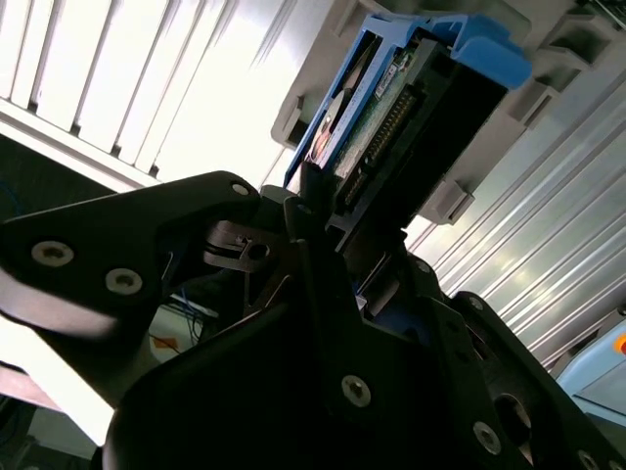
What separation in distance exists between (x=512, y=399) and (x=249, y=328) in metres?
0.074

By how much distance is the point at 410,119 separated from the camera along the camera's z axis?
112mm

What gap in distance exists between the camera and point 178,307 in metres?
1.349

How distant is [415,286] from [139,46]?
33.2 centimetres

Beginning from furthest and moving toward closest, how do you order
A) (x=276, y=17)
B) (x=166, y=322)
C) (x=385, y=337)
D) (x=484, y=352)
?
(x=166, y=322)
(x=276, y=17)
(x=484, y=352)
(x=385, y=337)

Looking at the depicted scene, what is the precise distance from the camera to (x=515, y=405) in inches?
3.91

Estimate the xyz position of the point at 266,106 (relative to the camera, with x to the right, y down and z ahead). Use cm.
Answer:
(-4.2, -11.6, 35.5)

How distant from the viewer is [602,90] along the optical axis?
345mm

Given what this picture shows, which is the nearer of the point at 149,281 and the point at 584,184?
the point at 149,281

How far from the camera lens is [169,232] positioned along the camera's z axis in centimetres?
9.0

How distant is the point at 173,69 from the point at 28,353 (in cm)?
32.5

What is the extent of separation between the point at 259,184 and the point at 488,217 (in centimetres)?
24.5

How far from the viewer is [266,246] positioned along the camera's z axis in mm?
114

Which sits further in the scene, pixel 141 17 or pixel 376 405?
pixel 141 17

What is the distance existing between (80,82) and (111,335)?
0.362 m

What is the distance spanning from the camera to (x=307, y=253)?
0.316ft

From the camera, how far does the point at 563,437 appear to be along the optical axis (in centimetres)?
8.5

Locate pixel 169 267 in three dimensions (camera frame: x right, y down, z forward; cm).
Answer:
(-3.6, 0.9, 9.8)

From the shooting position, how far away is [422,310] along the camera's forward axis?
3.94 inches

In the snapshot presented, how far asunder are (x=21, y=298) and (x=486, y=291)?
0.480m

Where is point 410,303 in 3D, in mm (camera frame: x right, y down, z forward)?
(27, 20, 108)

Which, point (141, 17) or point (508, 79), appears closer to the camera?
point (508, 79)

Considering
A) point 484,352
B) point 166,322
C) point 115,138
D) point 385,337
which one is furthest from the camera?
point 166,322
